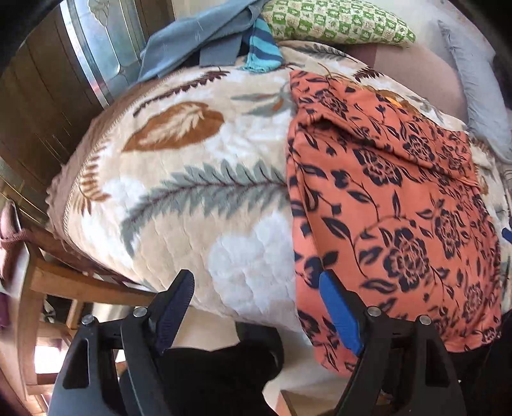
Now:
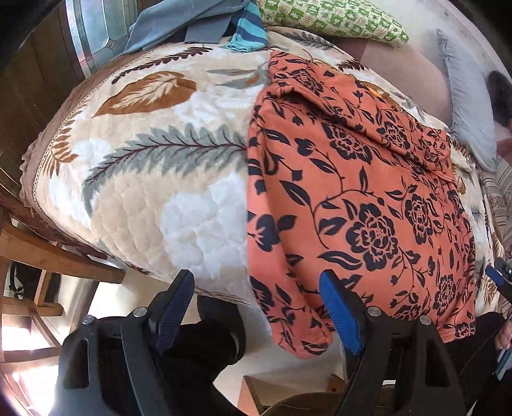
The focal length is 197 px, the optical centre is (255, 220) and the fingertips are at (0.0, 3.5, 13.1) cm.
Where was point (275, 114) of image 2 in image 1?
[309, 146]
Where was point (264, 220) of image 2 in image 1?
[312, 261]
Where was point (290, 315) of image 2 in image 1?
[335, 341]
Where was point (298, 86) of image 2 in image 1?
[326, 112]
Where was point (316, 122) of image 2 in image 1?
[348, 149]
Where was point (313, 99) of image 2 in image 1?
[341, 124]
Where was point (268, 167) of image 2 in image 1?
[310, 205]
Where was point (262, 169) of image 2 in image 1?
[305, 208]
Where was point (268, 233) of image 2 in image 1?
[315, 272]
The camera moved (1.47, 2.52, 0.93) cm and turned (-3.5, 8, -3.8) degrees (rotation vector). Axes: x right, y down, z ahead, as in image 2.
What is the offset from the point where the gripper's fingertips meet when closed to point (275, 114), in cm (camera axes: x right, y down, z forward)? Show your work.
Match in image 1: (309, 146)
Lens distortion: too large to triangulate
Depth ≈ 18.8 cm
Right of the camera ≈ 2.2 cm
Down from the camera ≈ -11.4 cm
Offset = (right, down, depth) - fingertips = (2.2, -11.4, 18.8) - (0.0, 3.5, 13.1) = (2.2, -14.9, 5.7) cm
Between the fingers? no
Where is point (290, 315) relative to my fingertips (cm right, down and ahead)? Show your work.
Match in image 1: (335, 341)
Lens distortion: too large to triangulate
Depth ≈ 14.6 cm
Right of the camera ≈ 2.9 cm
Down from the camera ≈ 7.9 cm
Offset = (right, down, depth) - fingertips = (2.9, 7.9, 14.6) - (0.0, 3.5, 13.1) = (2.9, 4.4, 1.5) cm
Between the fingers? no
